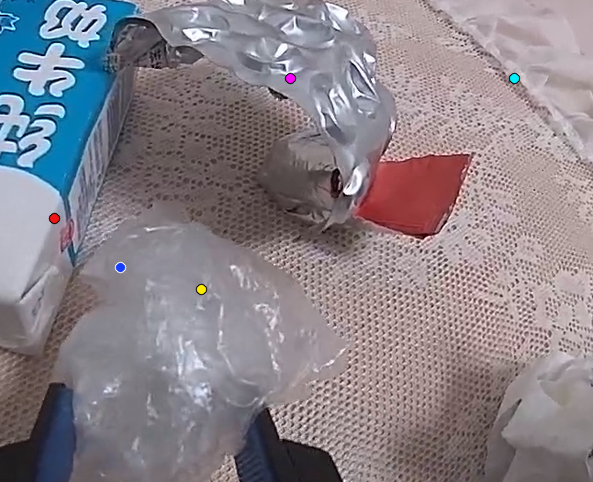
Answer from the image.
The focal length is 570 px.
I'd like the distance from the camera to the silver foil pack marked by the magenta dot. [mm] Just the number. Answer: 128
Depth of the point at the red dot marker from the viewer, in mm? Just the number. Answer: 120
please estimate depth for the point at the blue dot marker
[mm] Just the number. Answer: 120
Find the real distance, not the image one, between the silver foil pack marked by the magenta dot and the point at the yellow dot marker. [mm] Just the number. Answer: 53
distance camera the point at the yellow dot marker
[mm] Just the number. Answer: 122
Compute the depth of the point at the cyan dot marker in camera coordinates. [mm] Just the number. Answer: 268
